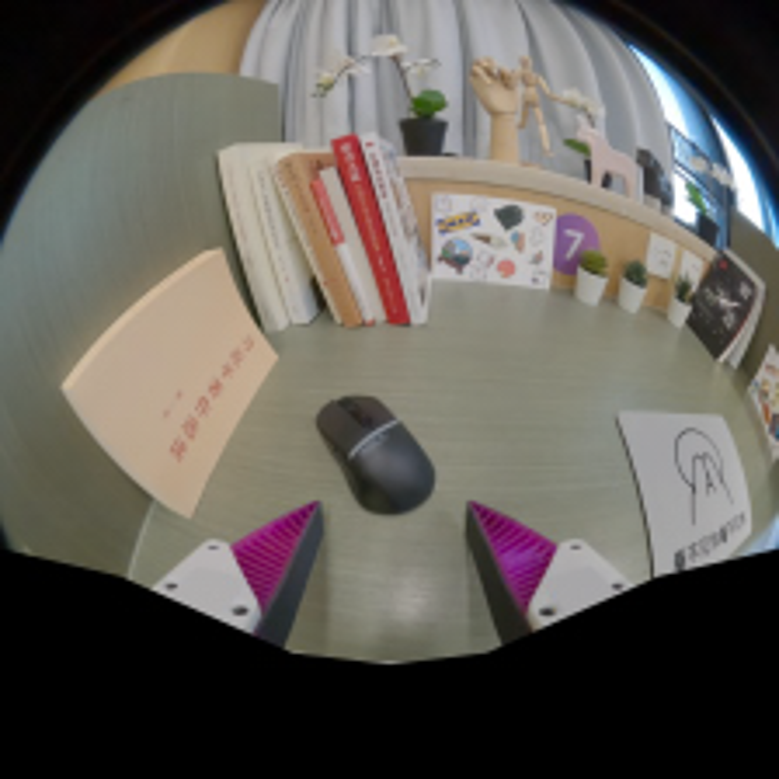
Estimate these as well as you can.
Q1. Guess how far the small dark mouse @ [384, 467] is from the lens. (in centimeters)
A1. 19.2 cm

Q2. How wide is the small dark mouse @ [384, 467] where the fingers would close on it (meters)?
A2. 0.049 m

